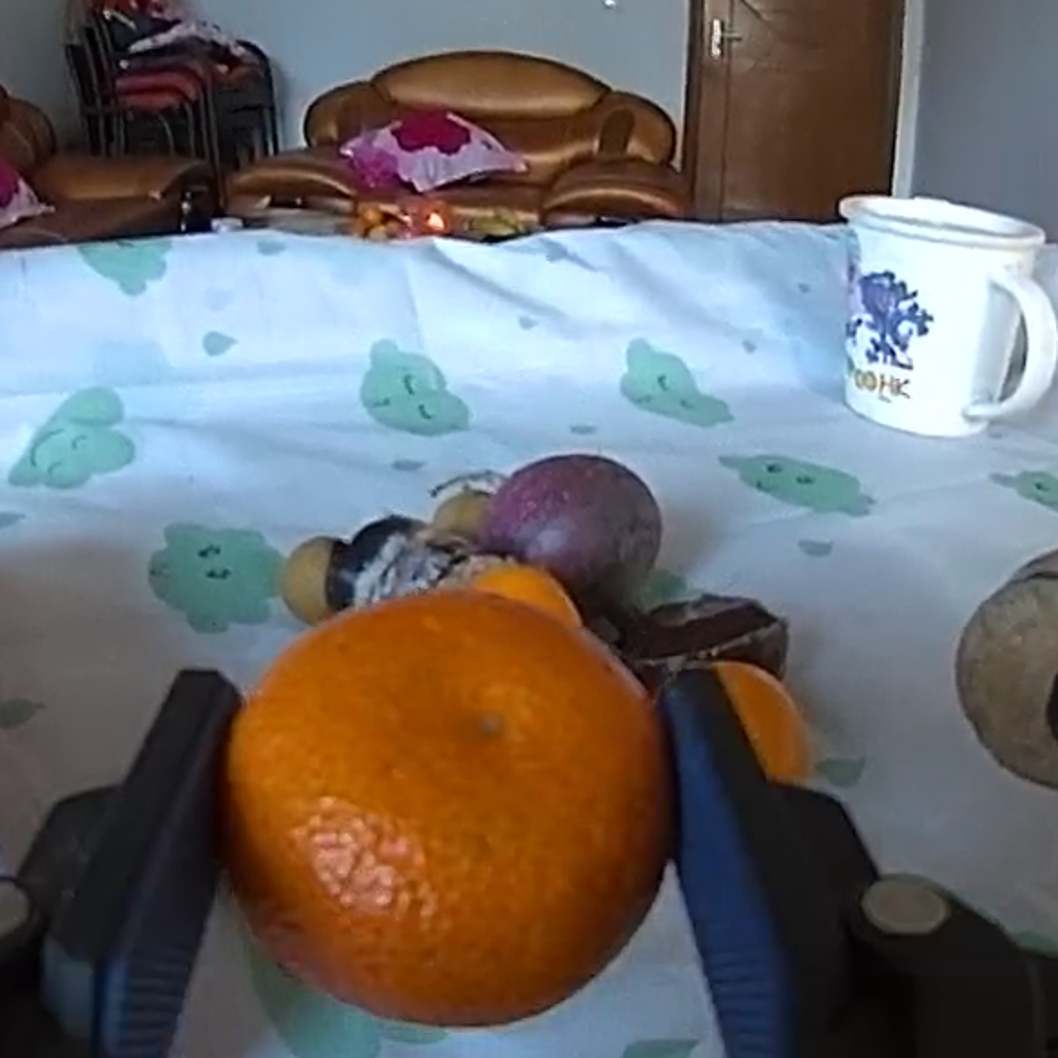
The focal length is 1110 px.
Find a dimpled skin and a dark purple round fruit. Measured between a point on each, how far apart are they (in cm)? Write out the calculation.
Dimpled skin: at (442, 767), depth ≈ 9.6 cm
Dark purple round fruit: at (573, 515), depth ≈ 29.1 cm
Difference across the image ≈ 3.4 cm
Depth difference = 29.1 - 9.6 = 19.5 cm
Total distance = √(difference across the image² + depth difference²) = √(3.4² + 19.5²) = 19.8 cm
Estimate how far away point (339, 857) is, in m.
0.092
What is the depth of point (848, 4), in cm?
402.6
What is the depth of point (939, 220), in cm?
49.7
